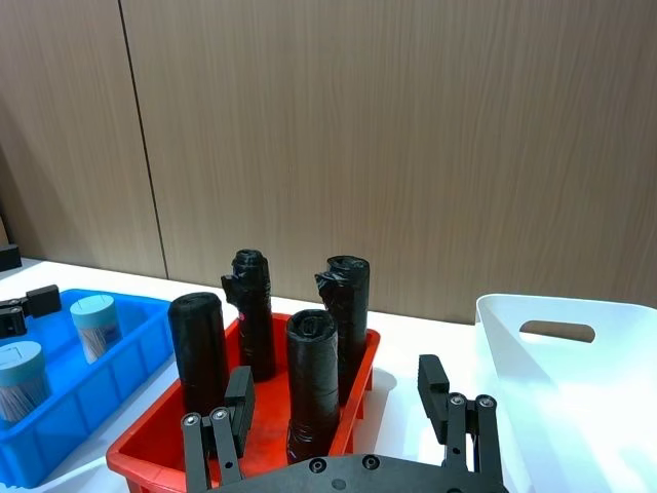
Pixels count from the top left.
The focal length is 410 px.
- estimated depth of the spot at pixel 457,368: 0.520 meters
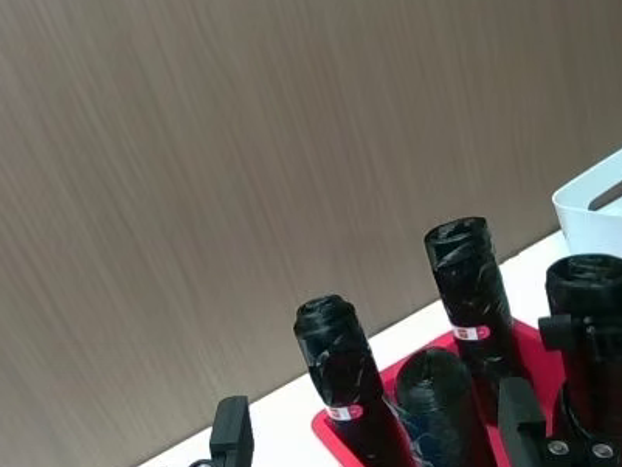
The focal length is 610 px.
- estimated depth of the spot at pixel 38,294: 0.516 meters
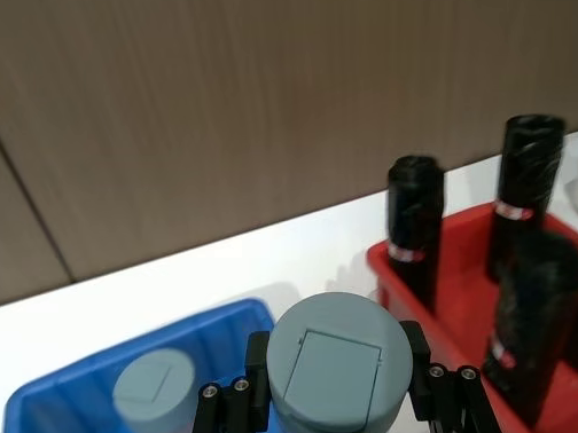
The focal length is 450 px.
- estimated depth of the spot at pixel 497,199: 0.384 meters
